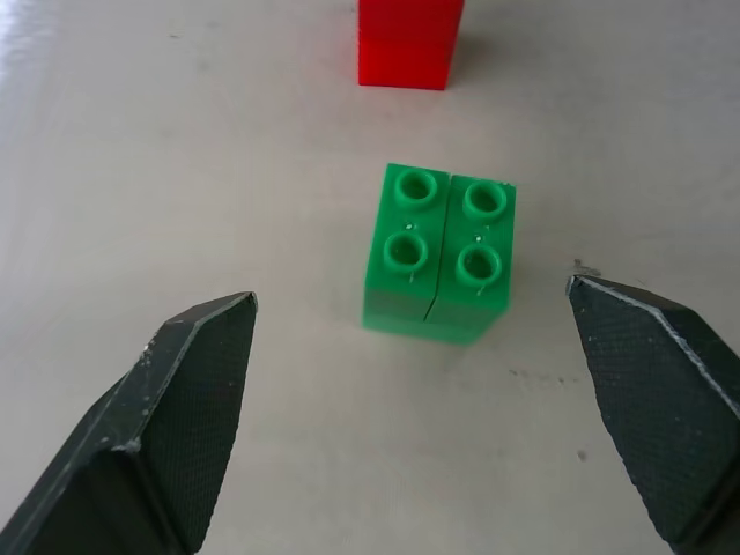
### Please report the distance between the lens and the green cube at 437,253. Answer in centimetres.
10.3 centimetres

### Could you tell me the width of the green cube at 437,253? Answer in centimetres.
3.1 centimetres

